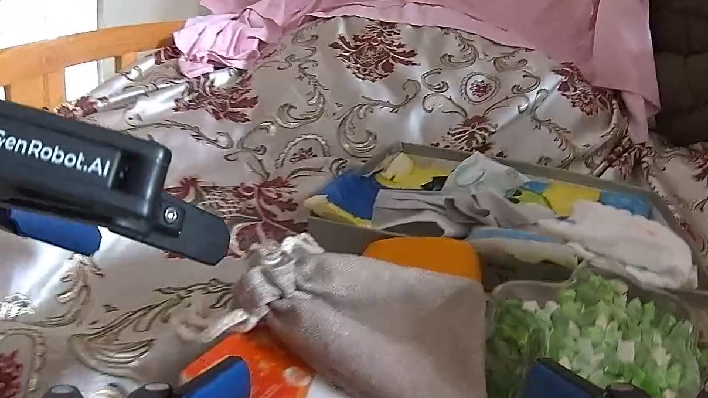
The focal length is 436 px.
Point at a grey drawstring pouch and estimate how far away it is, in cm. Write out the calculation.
Pixel: (384, 324)
Edges: (239, 308), (485, 367)
Size in pixels = sqrt((485 - 239)^2 + (367 - 308)^2) = 253 px
Real size: about 13.2 cm
Distance from the camera = focal length * real size / size in pixels = 436 * 13.2 / 253 = 22.7 cm
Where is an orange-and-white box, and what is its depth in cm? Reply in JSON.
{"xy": [273, 394], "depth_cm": 18.7}
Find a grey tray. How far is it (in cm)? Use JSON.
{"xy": [326, 224], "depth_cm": 36.6}
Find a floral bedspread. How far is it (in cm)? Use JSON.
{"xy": [326, 101], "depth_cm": 60.4}
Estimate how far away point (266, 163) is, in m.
0.532
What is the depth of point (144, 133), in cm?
41.0
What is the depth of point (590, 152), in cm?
58.7
